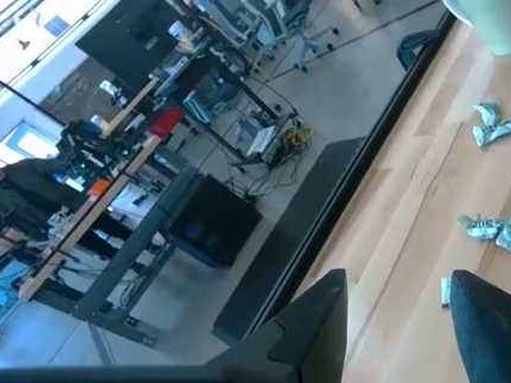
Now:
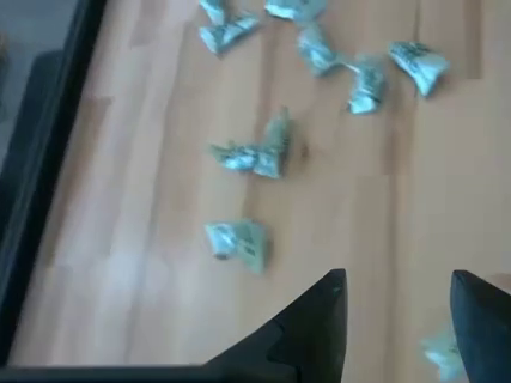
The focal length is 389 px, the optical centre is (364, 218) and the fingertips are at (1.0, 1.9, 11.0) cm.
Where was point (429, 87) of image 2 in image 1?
out of view
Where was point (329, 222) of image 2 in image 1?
out of view
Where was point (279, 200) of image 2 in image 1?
out of view
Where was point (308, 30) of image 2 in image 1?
out of view
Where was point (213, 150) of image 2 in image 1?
[462, 219]
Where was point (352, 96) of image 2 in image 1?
out of view
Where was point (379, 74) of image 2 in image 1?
out of view
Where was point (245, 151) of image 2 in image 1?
[492, 224]
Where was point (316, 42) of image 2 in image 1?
out of view
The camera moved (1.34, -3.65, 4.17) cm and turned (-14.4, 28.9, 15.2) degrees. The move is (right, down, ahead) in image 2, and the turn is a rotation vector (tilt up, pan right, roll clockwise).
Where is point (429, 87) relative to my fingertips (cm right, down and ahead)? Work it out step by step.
Same point in image 1: out of view, so can't triangulate
Depth ≈ 25.7 cm
Right of the camera = (x - centre x) × depth / focal length = (429 - 364) × 25.7 / 389 = 4.3 cm
Down from the camera = (y - centre y) × depth / focal length = (87 - 218) × 25.7 / 389 = -8.7 cm
Offset = (right, down, depth) - fingertips = (4.3, -8.7, 25.7) - (1.0, 1.9, 11.0) = (3.3, -10.6, 14.7) cm
Between the fingers? no
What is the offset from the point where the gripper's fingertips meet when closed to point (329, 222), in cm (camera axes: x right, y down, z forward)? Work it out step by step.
Same point in image 1: out of view, so can't triangulate
Depth ≈ 26.5 cm
Right of the camera = (x - centre x) × depth / focal length = (329 - 364) × 26.5 / 389 = -2.4 cm
Down from the camera = (y - centre y) × depth / focal length = (222 - 218) × 26.5 / 389 = 0.3 cm
Offset = (right, down, depth) - fingertips = (-2.4, 0.3, 26.5) - (1.0, 1.9, 11.0) = (-3.4, -1.6, 15.5) cm
Between the fingers? no
